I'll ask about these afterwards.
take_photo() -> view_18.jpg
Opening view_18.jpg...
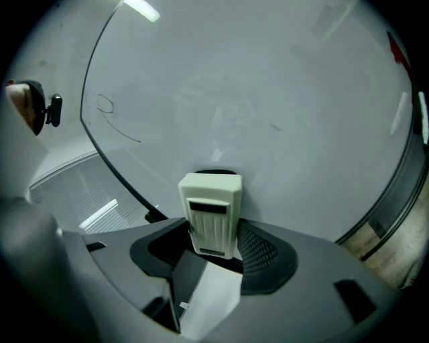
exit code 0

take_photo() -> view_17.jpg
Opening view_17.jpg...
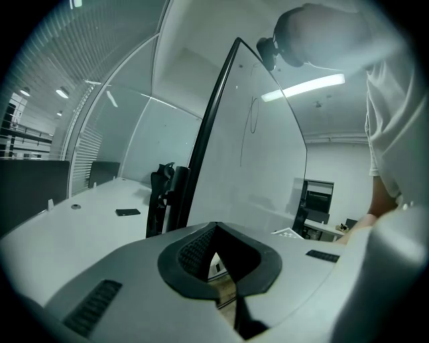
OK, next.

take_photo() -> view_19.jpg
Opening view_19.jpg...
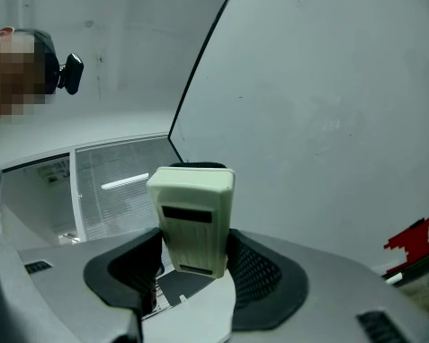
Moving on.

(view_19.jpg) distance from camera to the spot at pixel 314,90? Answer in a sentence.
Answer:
The camera is separated from the spot at pixel 314,90 by 9.5 inches.
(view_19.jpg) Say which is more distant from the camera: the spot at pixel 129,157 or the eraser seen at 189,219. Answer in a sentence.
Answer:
As for the spot at pixel 129,157 and the eraser seen at 189,219, the farther away is the spot at pixel 129,157.
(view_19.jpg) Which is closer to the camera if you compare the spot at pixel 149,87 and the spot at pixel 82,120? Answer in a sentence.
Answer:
Checking the spot at pixel 149,87 against the spot at pixel 82,120, the one with less depth is the spot at pixel 82,120.
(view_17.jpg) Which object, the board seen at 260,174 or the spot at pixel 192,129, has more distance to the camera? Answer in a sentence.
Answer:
Depth comparison of the board seen at 260,174 and the spot at pixel 192,129: the farther is the spot at pixel 192,129.
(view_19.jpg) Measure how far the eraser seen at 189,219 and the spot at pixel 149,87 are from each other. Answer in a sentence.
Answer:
As the crow flies, the eraser seen at 189,219 to the spot at pixel 149,87 is 108.9 inches.
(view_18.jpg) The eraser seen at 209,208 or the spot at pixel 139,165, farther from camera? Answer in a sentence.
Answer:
Given the eraser seen at 209,208 and the spot at pixel 139,165, the farther one from the lens is the spot at pixel 139,165.
